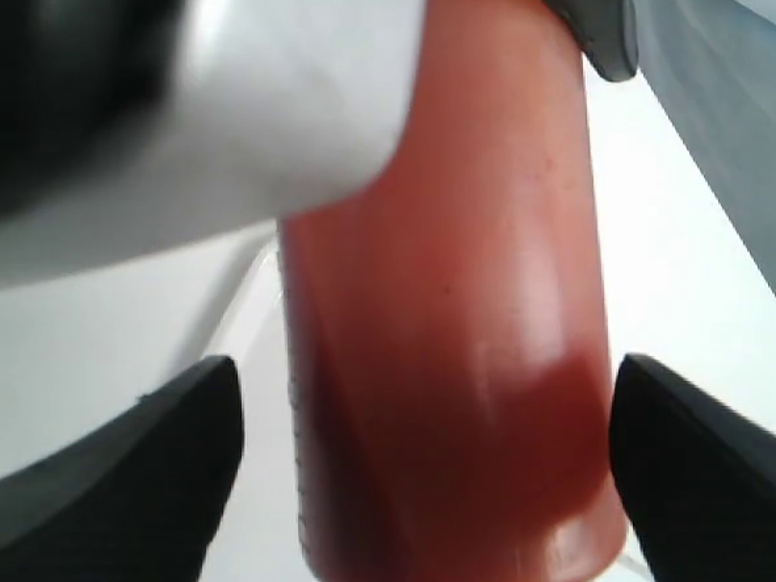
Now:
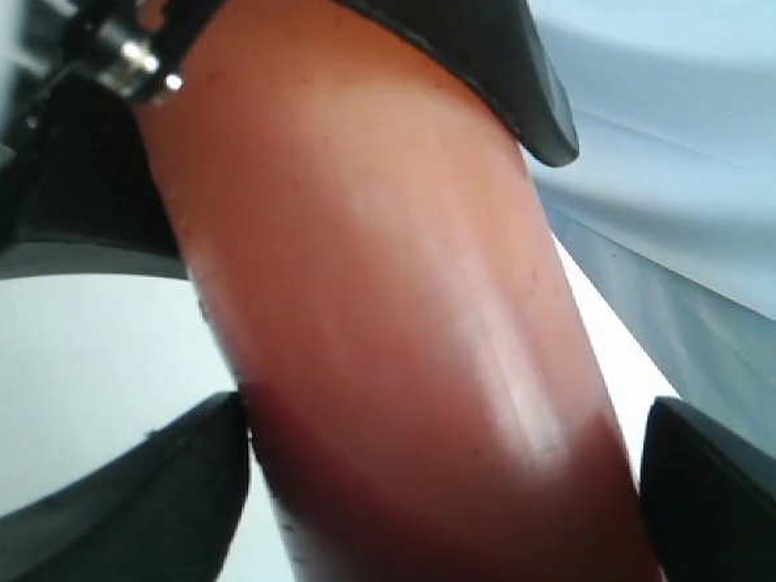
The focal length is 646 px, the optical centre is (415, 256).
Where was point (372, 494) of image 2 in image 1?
on the gripper
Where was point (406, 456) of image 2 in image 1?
on the gripper
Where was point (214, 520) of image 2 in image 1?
on the gripper
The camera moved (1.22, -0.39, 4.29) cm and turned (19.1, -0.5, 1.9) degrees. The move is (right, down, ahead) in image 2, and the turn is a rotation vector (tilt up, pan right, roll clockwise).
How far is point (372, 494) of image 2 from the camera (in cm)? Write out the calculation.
Same point in image 1: it moves with the camera, so can't triangulate
Depth by eye ≈ 7.0 cm
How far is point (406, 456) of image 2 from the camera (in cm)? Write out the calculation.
Same point in image 1: it moves with the camera, so can't triangulate
Depth by eye ≈ 8.0 cm
